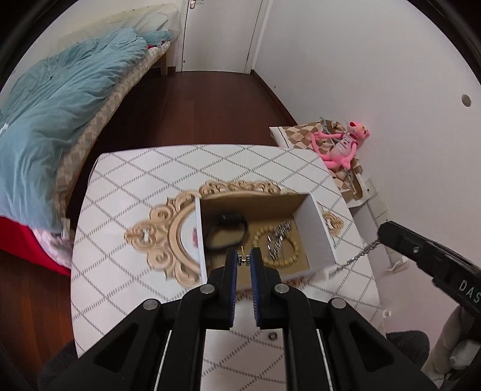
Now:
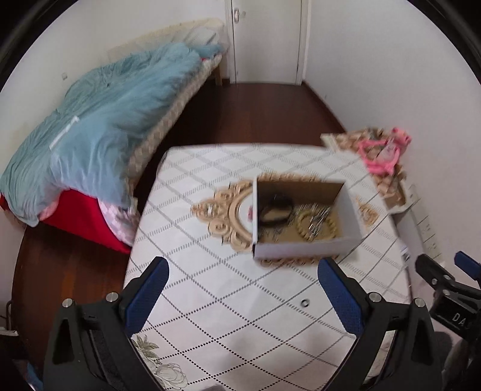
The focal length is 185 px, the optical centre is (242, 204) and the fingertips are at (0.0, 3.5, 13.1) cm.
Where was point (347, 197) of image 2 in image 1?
[315, 212]
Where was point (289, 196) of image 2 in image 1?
[241, 214]
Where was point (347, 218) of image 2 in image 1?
[313, 236]
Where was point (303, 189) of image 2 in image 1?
[258, 203]
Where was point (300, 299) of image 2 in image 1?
[266, 333]
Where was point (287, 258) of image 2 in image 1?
[246, 290]
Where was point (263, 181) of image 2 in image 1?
[207, 198]
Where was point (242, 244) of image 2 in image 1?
[190, 279]
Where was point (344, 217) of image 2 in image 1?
[307, 233]
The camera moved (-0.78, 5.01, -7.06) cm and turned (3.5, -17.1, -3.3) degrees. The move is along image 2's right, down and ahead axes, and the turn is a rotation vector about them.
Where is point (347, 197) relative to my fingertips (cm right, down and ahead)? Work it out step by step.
In image 1: (315, 212)
Lens distortion: too large to triangulate
Depth ~ 30.2 cm
Right of the camera ~ 19.5 cm
Down from the camera ~ -1.4 cm
From the fingertips = (right, down, depth) - fingertips = (19.5, -1.4, 30.2) - (0.0, 3.5, 13.1) = (19.5, -4.9, 17.1) cm
Is that point where the fingertips would close? no
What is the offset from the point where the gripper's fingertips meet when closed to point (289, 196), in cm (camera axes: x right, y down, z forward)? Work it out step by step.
In image 1: (241, 214)
Lens distortion: small
With the camera's turn undone = (241, 214) rotated by (-3.5, 17.1, 3.3) degrees = (297, 228)
Disparity in y = 228 - 196 = 32 px
Pixels from centre = 228 - 204 = 24 px
Depth = (focal length * move down - pixels from centre * move ahead) / disparity = (185 * 5.01 - 24 * (-7.06)) / 32 = (926.85 - (-169.44)) / 32 = 1096.29 / 32 = 34.3 cm
Right of the camera ~ 9.1 cm
Down from the camera ~ -1.5 cm
From the fingertips = (right, down, depth) - fingertips = (9.1, -1.5, 34.3) - (0.0, 3.5, 13.1) = (9.1, -5.0, 21.2) cm
Is that point where the fingertips would close? no
